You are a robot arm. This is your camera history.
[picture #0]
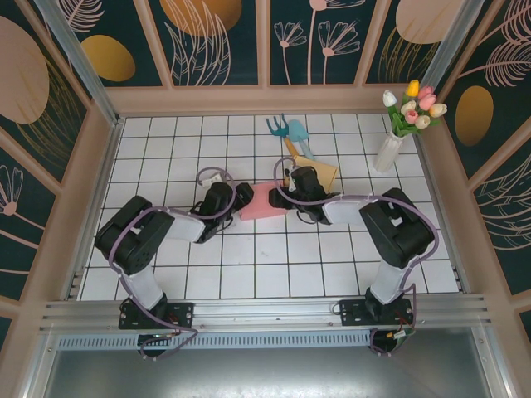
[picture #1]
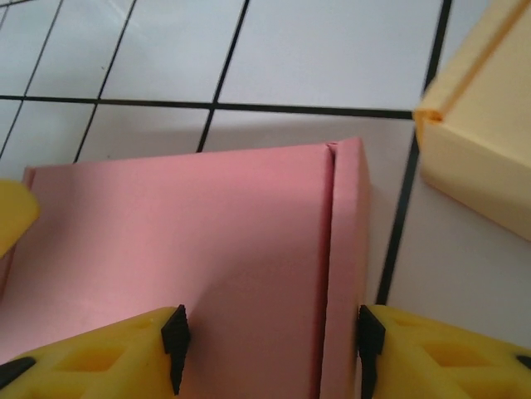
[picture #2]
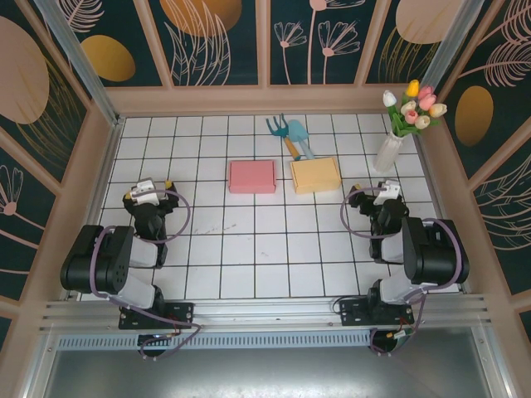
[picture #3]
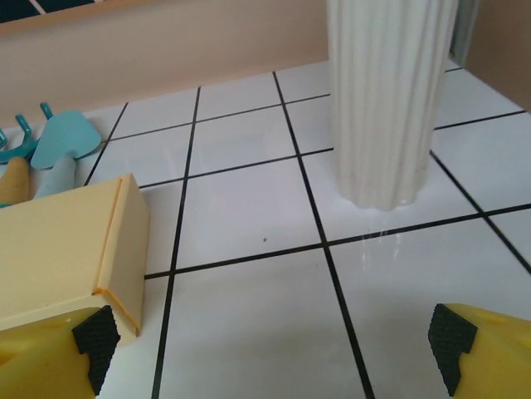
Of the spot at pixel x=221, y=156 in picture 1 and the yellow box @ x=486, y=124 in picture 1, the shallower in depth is the yellow box @ x=486, y=124 in picture 1.
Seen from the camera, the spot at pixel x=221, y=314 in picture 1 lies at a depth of 9.5 centimeters.
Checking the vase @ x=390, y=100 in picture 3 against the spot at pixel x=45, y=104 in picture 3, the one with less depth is the vase @ x=390, y=100 in picture 3.
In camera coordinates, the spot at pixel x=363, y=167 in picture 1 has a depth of 10.1 centimeters.
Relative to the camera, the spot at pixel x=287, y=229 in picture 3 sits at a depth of 22.1 centimeters.
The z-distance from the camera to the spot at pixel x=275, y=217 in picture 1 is 9.5 centimeters.
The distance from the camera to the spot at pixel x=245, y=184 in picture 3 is 26.5 centimeters.
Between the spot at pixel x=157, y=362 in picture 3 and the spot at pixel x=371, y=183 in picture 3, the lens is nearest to the spot at pixel x=157, y=362 in picture 3.
